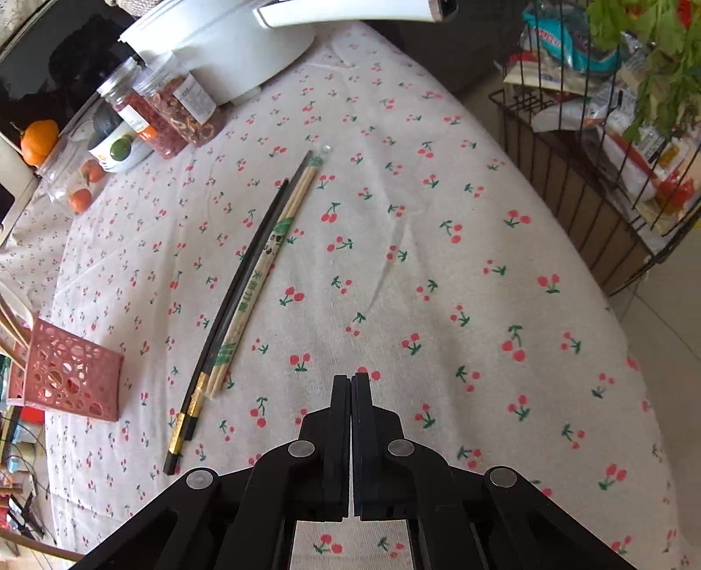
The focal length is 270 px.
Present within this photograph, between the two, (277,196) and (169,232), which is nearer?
(277,196)

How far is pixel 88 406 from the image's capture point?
7.69 inches

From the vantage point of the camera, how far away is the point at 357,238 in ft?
0.69

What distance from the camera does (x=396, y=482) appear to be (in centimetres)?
7.0

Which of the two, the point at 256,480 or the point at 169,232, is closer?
the point at 256,480

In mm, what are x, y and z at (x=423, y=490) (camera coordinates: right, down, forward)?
(16, 45, 63)

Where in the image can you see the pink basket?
[66, 373]

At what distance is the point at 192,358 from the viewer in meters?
0.22

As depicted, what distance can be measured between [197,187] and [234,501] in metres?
0.32

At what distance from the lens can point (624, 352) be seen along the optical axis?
0.13 meters

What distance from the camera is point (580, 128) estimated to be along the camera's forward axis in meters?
0.24

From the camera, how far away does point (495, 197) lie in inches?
7.26

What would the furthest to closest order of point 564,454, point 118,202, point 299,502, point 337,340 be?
point 118,202
point 337,340
point 564,454
point 299,502

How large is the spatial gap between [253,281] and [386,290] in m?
0.09

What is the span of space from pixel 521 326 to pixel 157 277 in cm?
29.9

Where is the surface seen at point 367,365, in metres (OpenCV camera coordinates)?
(0.009, 0.038, 0.174)

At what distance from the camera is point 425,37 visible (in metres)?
0.45

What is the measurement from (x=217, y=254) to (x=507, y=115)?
391 mm
